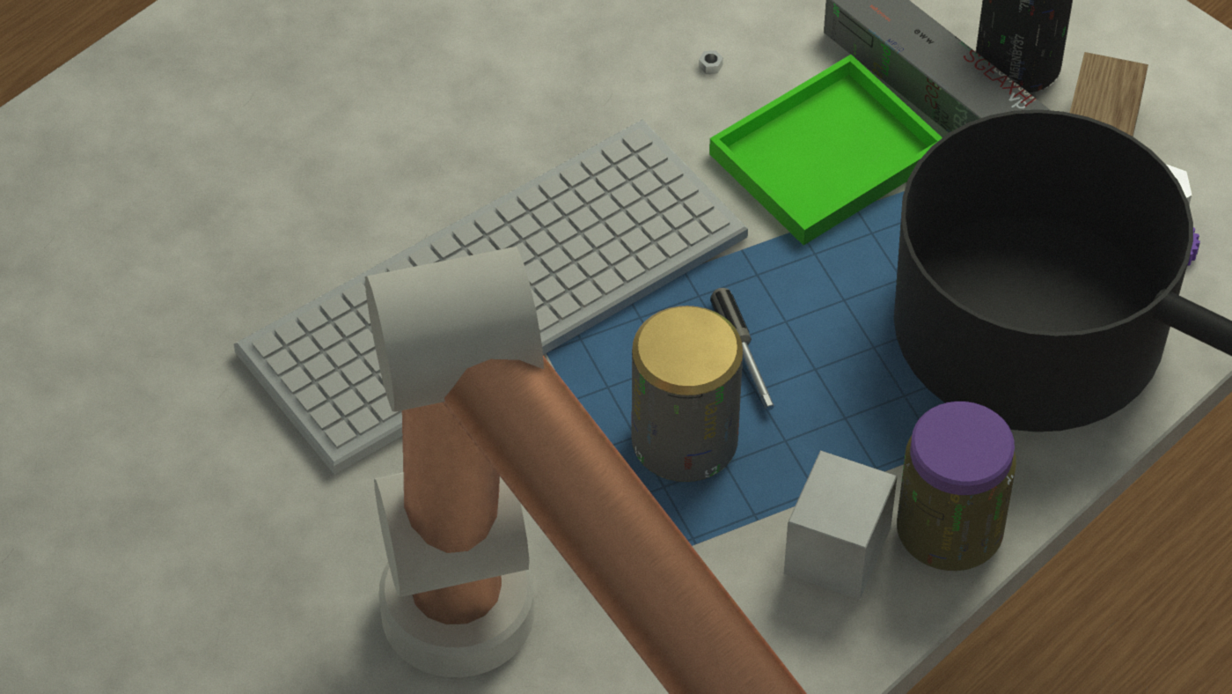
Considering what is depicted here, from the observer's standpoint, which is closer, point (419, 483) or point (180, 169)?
point (419, 483)

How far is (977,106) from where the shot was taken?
7.586ft

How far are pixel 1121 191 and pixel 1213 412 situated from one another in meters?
0.88

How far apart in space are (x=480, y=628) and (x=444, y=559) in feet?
0.30

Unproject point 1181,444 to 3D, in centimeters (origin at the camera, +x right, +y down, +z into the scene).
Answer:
(54.9, 9.4, 304.6)

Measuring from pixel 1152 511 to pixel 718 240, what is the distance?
88.1 centimetres

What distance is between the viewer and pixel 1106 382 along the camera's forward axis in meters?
2.15

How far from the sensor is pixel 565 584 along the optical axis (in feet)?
6.93

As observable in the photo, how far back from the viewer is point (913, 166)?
231.3cm

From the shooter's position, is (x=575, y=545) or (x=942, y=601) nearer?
(x=575, y=545)

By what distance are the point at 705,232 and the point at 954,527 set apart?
0.33 metres

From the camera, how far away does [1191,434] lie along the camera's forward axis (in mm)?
3053

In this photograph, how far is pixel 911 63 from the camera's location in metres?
2.34

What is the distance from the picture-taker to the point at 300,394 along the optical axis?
7.168 feet

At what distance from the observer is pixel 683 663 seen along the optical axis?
1.71 m

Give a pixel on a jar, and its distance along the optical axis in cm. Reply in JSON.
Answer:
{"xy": [956, 486], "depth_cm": 203.6}

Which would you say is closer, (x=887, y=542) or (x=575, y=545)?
(x=575, y=545)

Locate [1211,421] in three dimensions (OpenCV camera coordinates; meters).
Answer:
(0.581, 0.073, 3.062)

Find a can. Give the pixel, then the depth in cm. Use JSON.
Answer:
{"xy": [685, 393], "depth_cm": 207.4}
